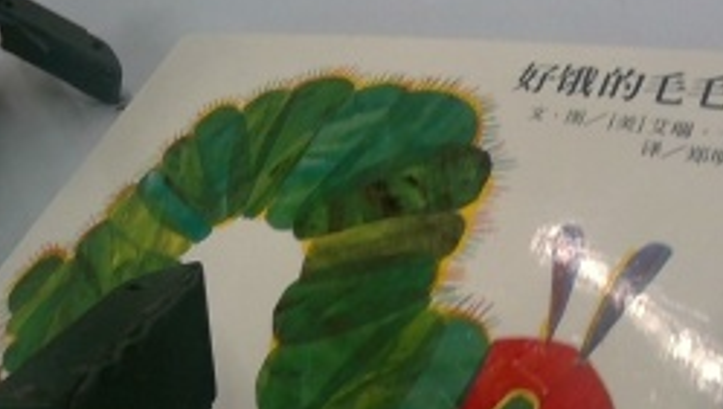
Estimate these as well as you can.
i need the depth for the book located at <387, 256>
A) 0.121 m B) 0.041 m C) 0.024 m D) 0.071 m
A)
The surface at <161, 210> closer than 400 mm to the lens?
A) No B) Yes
B)
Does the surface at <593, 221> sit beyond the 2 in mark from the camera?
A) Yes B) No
A)
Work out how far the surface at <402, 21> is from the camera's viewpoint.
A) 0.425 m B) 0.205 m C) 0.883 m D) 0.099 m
B)
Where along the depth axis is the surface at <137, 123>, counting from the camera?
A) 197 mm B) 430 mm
A)
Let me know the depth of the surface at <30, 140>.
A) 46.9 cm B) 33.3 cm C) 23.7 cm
C)
